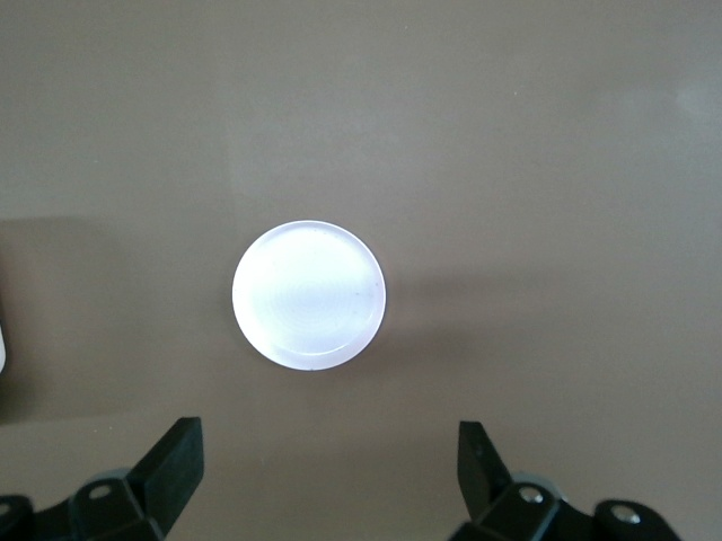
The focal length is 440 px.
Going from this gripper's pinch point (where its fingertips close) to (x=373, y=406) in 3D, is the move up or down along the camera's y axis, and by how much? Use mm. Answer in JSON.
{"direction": "down", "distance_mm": 115}

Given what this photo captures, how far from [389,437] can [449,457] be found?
0.279 feet

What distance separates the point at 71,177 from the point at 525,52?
0.56m

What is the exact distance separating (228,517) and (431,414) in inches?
12.23

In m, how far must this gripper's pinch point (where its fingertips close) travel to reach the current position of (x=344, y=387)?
0.41

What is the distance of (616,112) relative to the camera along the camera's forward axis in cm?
52.3

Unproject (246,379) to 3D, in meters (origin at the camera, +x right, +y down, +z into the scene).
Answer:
(-0.151, 0.137, 0.561)

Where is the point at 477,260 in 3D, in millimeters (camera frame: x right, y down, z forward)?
(142, -15, 546)

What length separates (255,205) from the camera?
53.0cm

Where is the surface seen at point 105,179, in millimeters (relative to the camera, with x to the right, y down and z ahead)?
(-311, -112, 521)

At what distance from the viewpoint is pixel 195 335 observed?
0.55 metres

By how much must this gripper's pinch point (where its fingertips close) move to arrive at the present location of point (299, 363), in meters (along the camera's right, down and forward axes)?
(-0.070, 0.054, 0.383)

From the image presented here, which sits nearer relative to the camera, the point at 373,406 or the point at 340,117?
the point at 340,117

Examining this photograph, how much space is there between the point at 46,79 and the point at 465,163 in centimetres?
50.1

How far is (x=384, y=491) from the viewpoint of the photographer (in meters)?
0.59

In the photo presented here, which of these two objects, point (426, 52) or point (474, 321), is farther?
point (474, 321)

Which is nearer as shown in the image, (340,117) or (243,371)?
(340,117)

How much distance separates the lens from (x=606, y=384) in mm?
572

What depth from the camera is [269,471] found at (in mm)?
580

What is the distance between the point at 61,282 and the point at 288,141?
0.33 metres

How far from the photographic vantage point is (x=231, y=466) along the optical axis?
57.8 centimetres

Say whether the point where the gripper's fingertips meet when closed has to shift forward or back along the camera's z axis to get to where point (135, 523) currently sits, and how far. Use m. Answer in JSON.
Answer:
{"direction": "back", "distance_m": 0.071}

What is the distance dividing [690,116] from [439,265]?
0.35 m

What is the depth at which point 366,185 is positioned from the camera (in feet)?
1.74

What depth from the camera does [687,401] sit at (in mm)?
578
